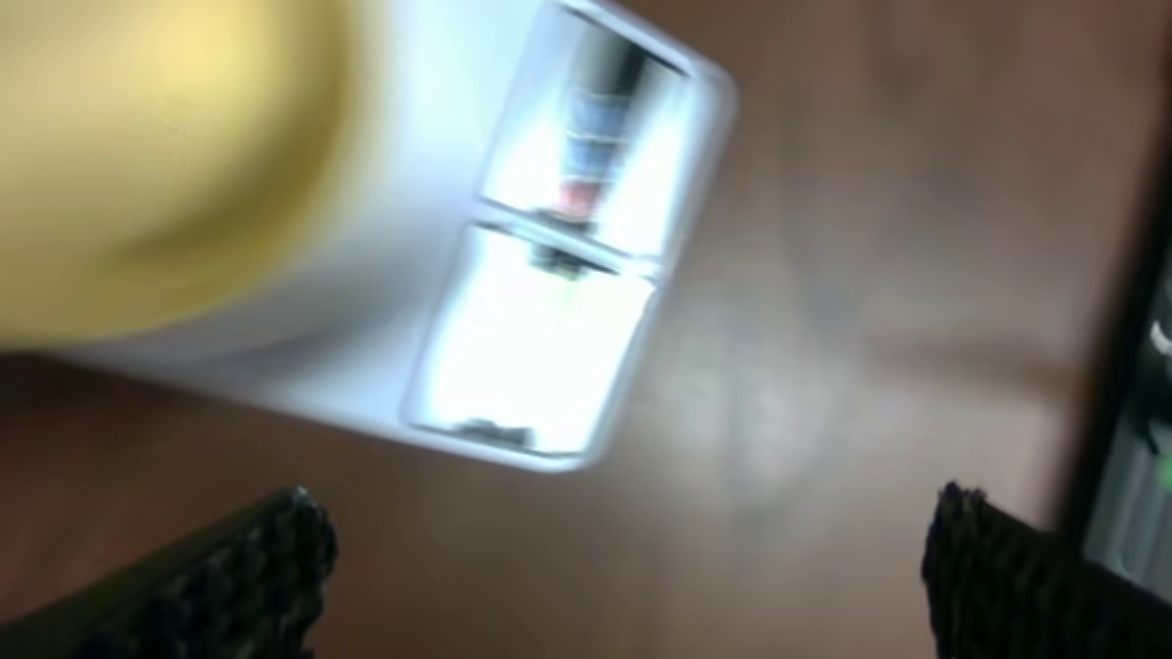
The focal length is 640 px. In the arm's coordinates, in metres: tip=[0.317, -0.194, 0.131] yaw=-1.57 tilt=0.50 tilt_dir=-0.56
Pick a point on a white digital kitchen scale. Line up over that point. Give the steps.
White digital kitchen scale: pixel (565, 134)
Where the gripper would land: (525, 392)
Offset right in the picture ≈ 0.012 m
Offset up in the picture ≈ 0.085 m
Picture right, in the arm's axes = (cos(yaw), sin(yaw)) = (cos(-1.57), sin(-1.57)) = (0.001, -1.000)
Picture up, in the arm's axes = (-sin(yaw), cos(yaw)) = (1.000, 0.001)
Move = offset right * picture right + offset up * picture up = 0.012 * (0.001, -1.000) + 0.085 * (1.000, 0.001) = (0.085, -0.012) m
Goal = tip + move = (0.317, -0.194) + (0.085, -0.012) = (0.402, -0.206) m
Length of the move = sqrt(0.085^2 + (-0.012)^2) = 0.086 m
Lined up to begin with (within 0.02 m)? 0.086 >= 0.02, so no
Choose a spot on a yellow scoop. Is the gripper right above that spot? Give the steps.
Yellow scoop: pixel (177, 71)
Where the gripper would land: (525, 392)
Offset right in the picture ≈ -0.089 m
Offset up in the picture ≈ 0.087 m
Picture right, in the arm's axes = (cos(yaw), sin(yaw)) = (cos(-1.57), sin(-1.57)) = (0.001, -1.000)
Picture up, in the arm's axes = (-sin(yaw), cos(yaw)) = (1.000, 0.001)
Move = offset right * picture right + offset up * picture up = -0.089 * (0.001, -1.000) + 0.087 * (1.000, 0.001) = (0.087, 0.089) m
Goal = tip + move = (0.317, -0.194) + (0.087, 0.089) = (0.404, -0.105) m
Length of the move = sqrt(0.087^2 + 0.089^2) = 0.124 m
Lined up (within 0.02 m)? 0.124 >= 0.02, so no
